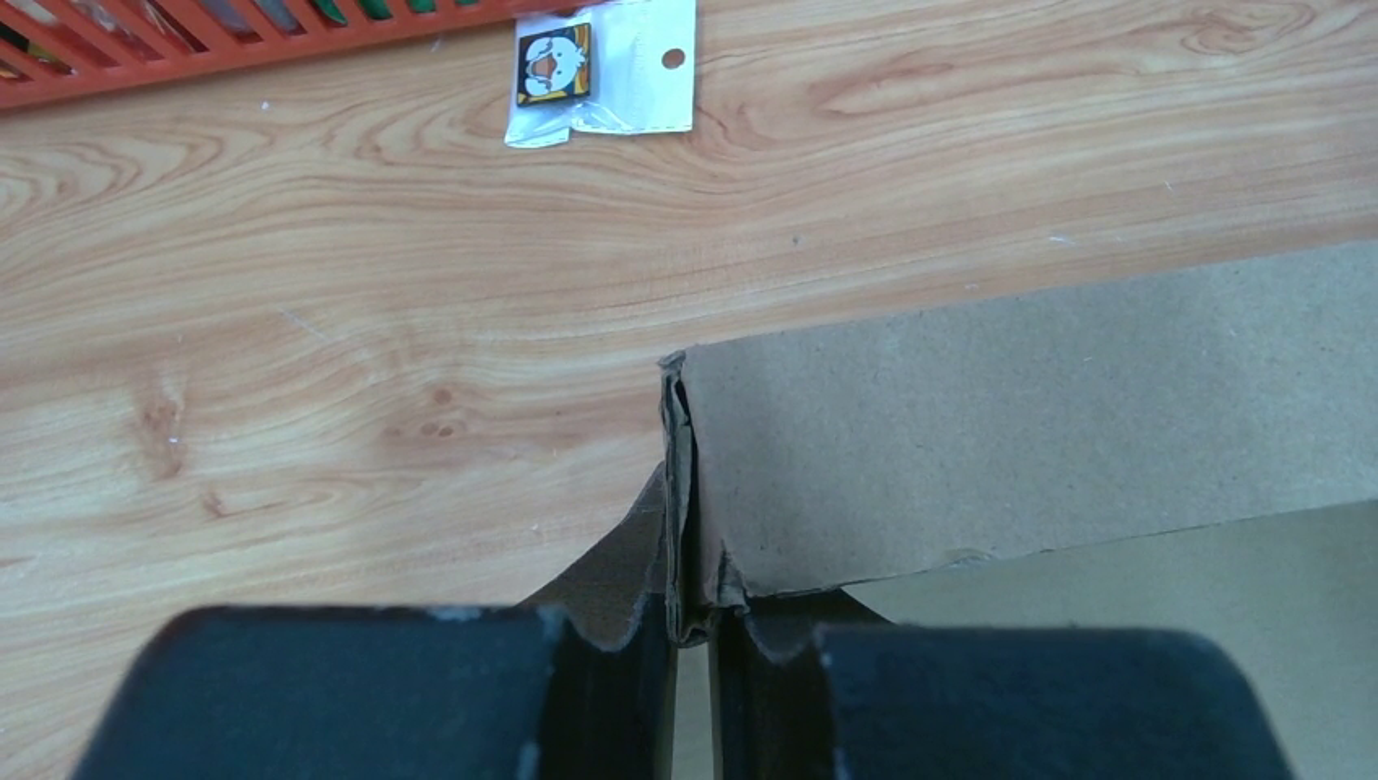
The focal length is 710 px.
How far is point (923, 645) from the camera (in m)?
0.03
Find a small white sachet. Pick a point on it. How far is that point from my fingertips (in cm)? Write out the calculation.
Where the fingertips would meet: pixel (694, 479), depth ≈ 14.9 cm
Small white sachet: pixel (602, 65), depth ≈ 23.6 cm
Ahead = object depth − fingertip depth = 23.6 − 14.9 = 8.7 cm
Right of the fingertips ≈ -3.2 cm
Down from the fingertips ≈ -12.9 cm
Distance = √(ahead² + right² + down²) = √(8.7² + (-3.2)² + (-12.9)²) = 15.9 cm
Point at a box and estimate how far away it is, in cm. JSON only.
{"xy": [1040, 423], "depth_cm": 7.7}
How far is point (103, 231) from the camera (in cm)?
23.7
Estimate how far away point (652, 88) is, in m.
0.23
